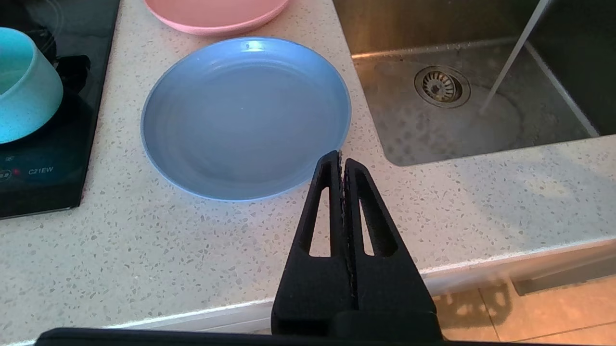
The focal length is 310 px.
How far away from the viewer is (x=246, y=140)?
0.306 meters

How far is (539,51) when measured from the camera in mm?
670

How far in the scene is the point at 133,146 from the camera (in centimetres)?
30.0

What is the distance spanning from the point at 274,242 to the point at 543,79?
0.693 meters

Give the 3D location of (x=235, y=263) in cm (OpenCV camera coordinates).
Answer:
(-6.0, 7.1, 25.4)

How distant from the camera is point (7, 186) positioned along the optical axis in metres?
0.273

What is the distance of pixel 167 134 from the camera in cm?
29.3

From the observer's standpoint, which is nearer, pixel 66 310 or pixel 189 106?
pixel 66 310

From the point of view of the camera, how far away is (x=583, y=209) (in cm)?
28.7

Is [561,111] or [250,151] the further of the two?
[561,111]

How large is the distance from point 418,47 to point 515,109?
9.16 inches

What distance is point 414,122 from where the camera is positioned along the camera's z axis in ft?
1.949

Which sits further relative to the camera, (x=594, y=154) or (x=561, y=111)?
(x=561, y=111)

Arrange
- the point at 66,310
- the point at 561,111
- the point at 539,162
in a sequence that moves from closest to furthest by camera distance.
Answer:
the point at 66,310 < the point at 539,162 < the point at 561,111

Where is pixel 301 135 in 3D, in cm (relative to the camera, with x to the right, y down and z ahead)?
(-0.7, -4.0, 30.8)

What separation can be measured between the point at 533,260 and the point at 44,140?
470 mm

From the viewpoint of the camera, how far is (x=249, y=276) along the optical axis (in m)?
0.249

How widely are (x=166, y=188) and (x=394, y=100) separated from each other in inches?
18.89

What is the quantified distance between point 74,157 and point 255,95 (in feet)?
0.591

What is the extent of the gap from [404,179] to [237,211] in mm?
155

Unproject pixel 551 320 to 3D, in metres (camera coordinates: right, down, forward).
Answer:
(0.664, 0.397, 0.851)

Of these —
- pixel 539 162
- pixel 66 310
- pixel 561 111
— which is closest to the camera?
pixel 66 310

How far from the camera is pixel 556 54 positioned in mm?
635
